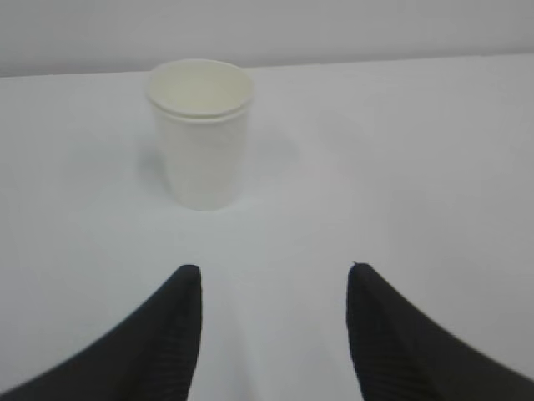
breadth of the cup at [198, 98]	5.7cm
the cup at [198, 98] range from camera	28.1cm
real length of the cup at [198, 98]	10.4cm
